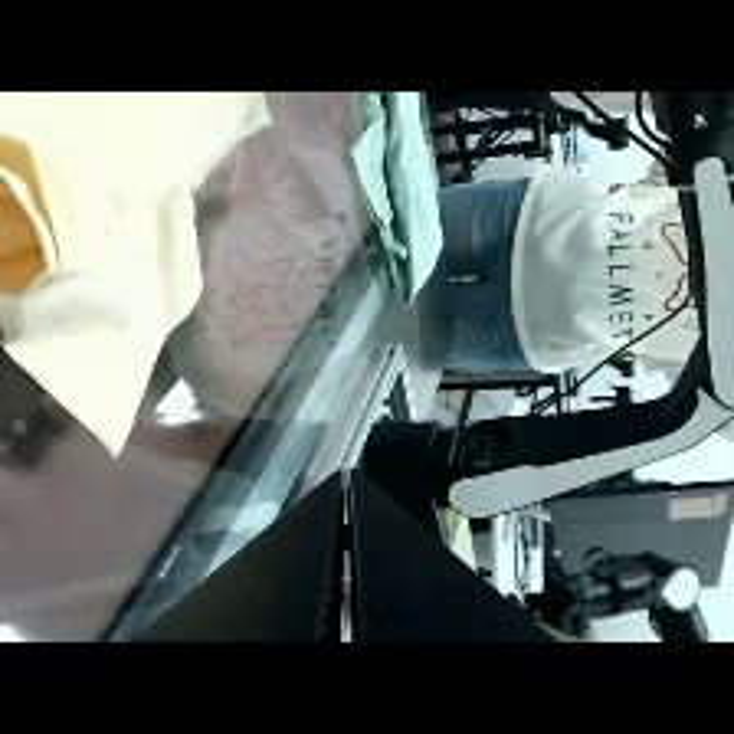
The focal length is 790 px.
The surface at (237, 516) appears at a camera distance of 59.0 centimeters.
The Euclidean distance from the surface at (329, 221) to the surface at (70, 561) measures 46.7 centimeters.
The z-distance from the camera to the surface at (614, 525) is 159.8 centimeters.
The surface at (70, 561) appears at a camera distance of 43.3 centimeters.
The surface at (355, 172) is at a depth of 85.3 centimeters.
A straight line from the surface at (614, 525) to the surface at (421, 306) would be 77.7 centimeters long.
